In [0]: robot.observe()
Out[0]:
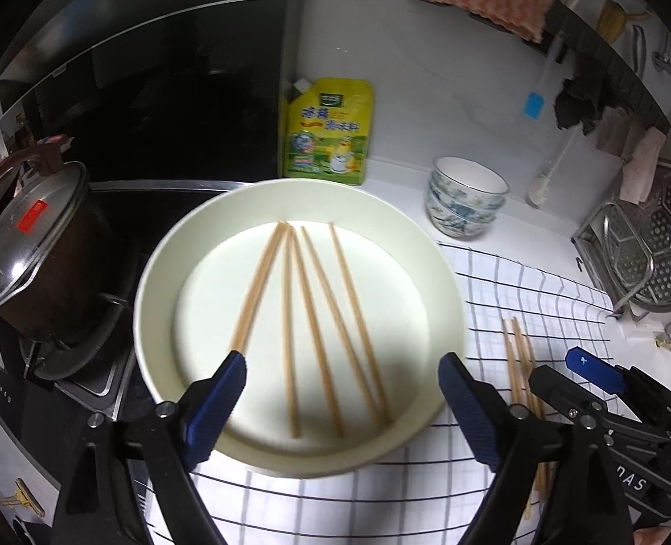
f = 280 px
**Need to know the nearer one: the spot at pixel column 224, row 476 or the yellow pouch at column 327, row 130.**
spot at pixel column 224, row 476

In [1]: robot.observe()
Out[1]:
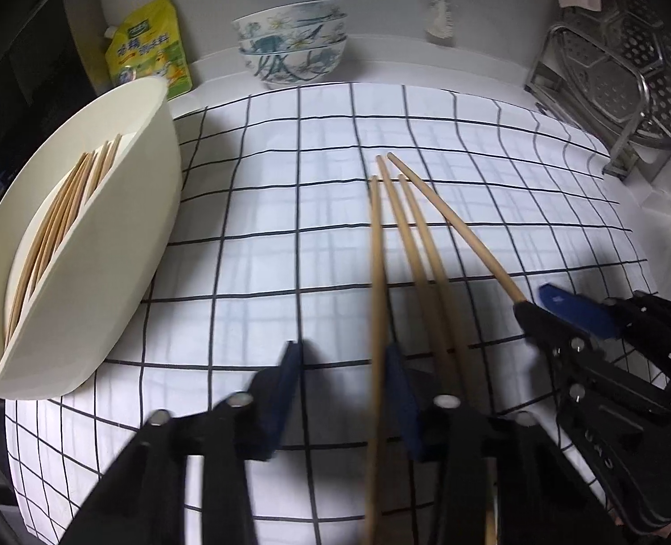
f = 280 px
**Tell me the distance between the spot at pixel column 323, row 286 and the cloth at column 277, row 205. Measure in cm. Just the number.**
6.5

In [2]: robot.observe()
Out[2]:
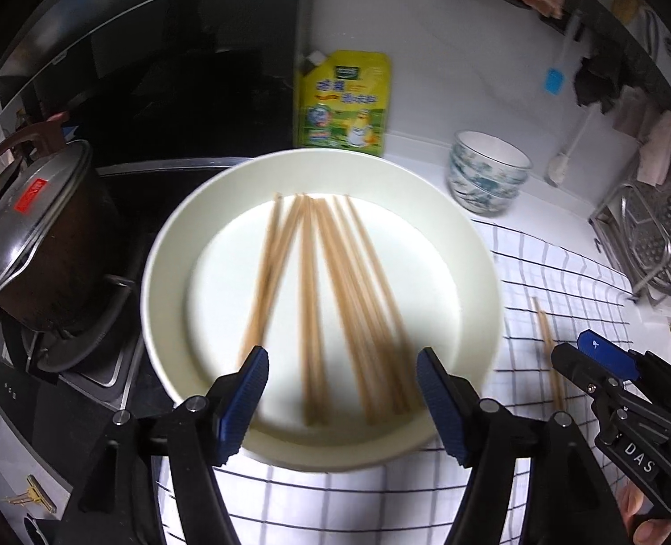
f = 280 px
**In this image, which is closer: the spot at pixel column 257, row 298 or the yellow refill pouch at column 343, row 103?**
spot at pixel column 257, row 298

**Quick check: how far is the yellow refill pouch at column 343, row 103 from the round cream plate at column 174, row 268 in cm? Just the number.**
31.7

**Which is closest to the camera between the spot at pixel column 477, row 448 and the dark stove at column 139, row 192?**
spot at pixel column 477, row 448

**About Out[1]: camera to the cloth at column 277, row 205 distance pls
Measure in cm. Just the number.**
16.8

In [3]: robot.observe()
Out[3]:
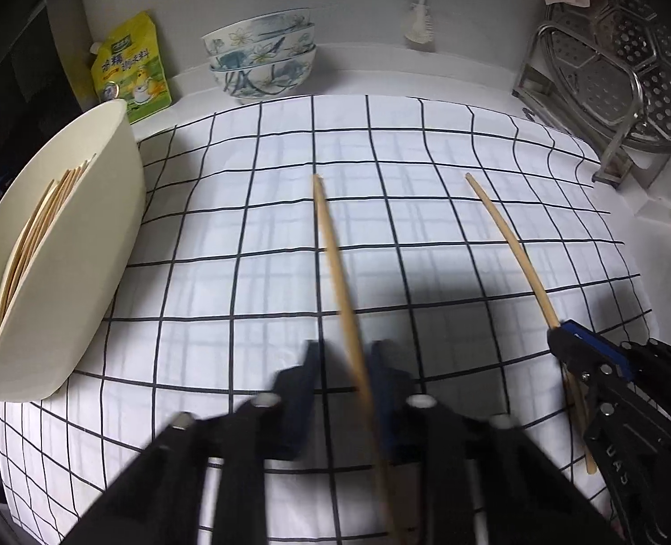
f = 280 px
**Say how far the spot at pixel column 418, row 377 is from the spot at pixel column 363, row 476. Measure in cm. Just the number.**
5.4

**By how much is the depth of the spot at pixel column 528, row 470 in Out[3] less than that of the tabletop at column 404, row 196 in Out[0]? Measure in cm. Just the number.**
39.8

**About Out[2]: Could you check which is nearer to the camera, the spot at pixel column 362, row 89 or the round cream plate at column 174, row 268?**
round cream plate at column 174, row 268

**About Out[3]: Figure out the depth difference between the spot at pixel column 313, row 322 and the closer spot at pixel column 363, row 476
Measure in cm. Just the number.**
3.7

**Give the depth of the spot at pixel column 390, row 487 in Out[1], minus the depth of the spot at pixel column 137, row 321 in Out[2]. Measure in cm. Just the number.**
-12.3

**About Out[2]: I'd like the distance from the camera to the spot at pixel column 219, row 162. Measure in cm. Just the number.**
37.2

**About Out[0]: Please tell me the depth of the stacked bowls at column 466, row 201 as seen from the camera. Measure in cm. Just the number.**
31.8

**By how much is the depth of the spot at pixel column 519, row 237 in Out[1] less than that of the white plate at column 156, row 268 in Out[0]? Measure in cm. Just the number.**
5.4

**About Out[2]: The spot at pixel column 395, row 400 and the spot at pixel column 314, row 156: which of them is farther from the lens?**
spot at pixel column 314, row 156

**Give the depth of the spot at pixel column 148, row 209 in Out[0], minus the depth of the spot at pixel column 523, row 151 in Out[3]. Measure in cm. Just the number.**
16.1

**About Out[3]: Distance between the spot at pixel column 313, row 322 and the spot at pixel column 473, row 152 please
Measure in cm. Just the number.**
20.0

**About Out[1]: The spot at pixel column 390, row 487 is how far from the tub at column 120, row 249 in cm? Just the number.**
16.6

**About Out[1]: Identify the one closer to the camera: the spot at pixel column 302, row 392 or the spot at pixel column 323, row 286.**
spot at pixel column 302, row 392

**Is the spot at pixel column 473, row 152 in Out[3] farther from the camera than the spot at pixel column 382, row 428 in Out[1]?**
Yep.

